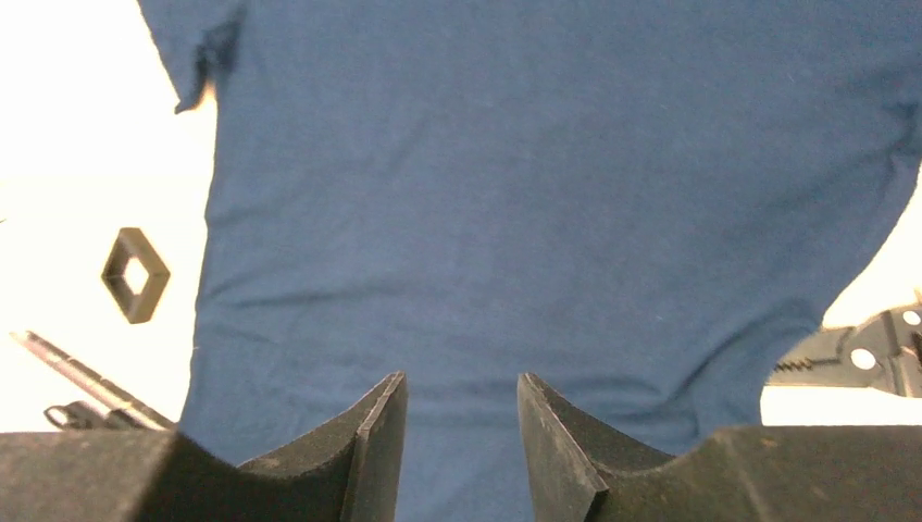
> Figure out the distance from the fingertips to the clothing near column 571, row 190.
150 millimetres, roughly.
